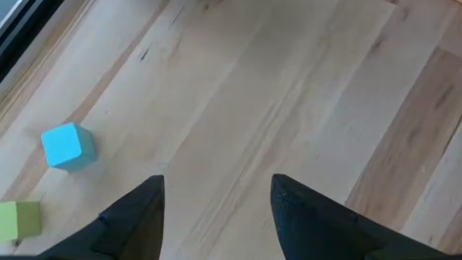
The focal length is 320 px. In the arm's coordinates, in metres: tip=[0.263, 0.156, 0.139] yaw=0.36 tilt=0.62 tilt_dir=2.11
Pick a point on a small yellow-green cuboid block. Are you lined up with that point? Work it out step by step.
Small yellow-green cuboid block: pixel (12, 223)
Where the gripper would land if lowered straight down: (231, 207)
Gap right in the picture ≈ -0.168 m
Gap up in the picture ≈ -0.013 m
Picture right, in the arm's axes = (cos(yaw), sin(yaw)) = (cos(0.36), sin(0.36)) = (0.936, 0.352)
Picture up, in the arm's axes = (-sin(yaw), cos(yaw)) = (-0.352, 0.936)
Move = gap right × picture right + gap up × picture up = -0.168 × (0.936, 0.352) + (-0.013) × (-0.352, 0.936) = (-0.153, -0.071) m
New position = tip + move = (0.263, 0.156) + (-0.153, -0.071) = (0.110, 0.085) m
Length of the move = √((-0.153)² + (-0.071)²) = 0.169 m
Lined up (within 0.02 m)? 0.169 ≥ 0.02, so no
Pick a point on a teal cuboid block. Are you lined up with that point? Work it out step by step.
Teal cuboid block: pixel (67, 141)
Where the gripper would land if lowered straight down: (231, 207)
Gap right in the picture ≈ -0.128 m
Gap up in the picture ≈ 0.050 m
Picture right, in the arm's axes = (cos(yaw), sin(yaw)) = (cos(0.36), sin(0.36)) = (0.936, 0.352)
Picture up, in the arm's axes = (-sin(yaw), cos(yaw)) = (-0.352, 0.936)
Move = gap right × picture right + gap up × picture up = -0.128 × (0.936, 0.352) + 0.050 × (-0.352, 0.936) = (-0.137, 0.002) m
New position = tip + move = (0.263, 0.156) + (-0.137, 0.002) = (0.126, 0.158) m
Length of the move = √((-0.137)² + 0.002²) = 0.137 m
Lined up (within 0.02 m)? 0.137 ≥ 0.02, so no
